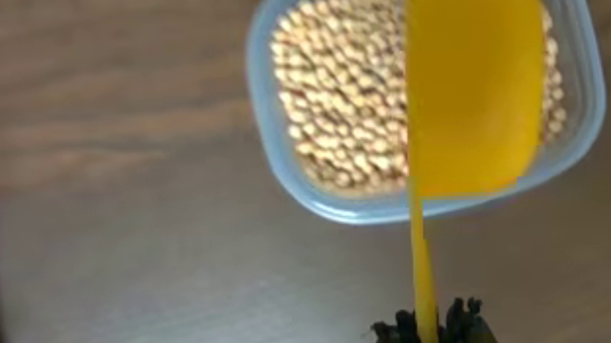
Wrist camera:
- depth reading for the spot at (20, 208): 13.8 inches
- the spot at (157, 273) camera distance: 13.8 inches
- lens-to-spot at (606, 18) distance: 14.0 inches
- measured depth of the spot at (192, 98): 13.9 inches
- camera range to the spot at (604, 167): 13.9 inches
- the spot at (141, 65) z distance from camera: 13.9 inches
- the spot at (545, 334) depth estimate: 13.9 inches
